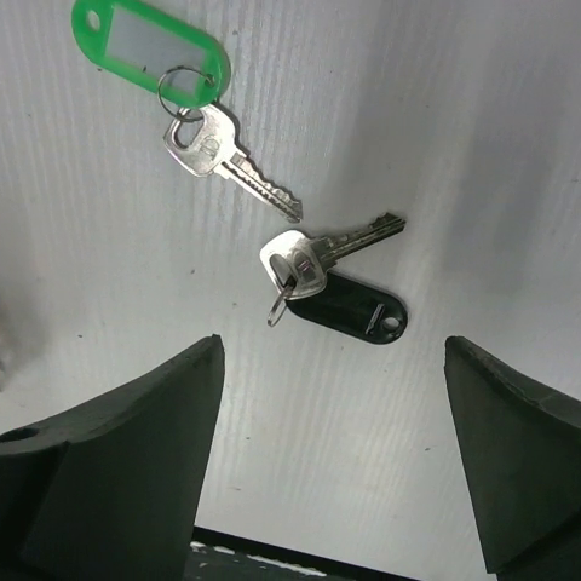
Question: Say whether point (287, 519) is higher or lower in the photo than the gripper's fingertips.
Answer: Lower.

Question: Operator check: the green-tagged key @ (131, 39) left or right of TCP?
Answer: Left.

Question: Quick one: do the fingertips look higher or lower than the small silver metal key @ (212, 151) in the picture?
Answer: Lower.

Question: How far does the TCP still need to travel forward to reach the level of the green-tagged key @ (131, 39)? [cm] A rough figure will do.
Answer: 7 cm.

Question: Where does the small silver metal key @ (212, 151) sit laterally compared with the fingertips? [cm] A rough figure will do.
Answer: Left by 4 cm.

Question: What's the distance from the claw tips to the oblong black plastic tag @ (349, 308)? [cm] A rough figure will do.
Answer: 3 cm.

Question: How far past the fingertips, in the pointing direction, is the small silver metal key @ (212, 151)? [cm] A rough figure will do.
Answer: 5 cm.

